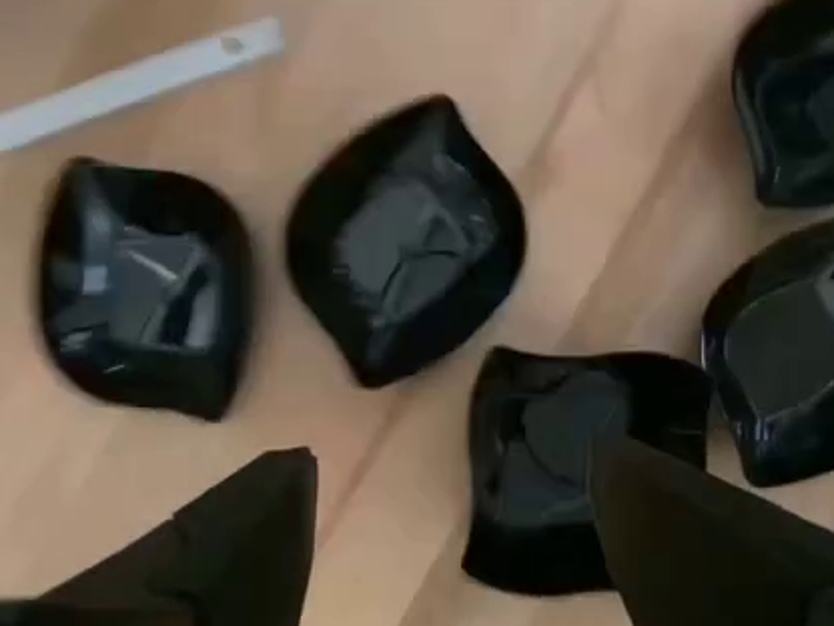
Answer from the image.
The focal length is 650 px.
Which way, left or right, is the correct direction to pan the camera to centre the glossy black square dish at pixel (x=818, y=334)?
right
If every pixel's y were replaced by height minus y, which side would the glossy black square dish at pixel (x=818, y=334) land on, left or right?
right
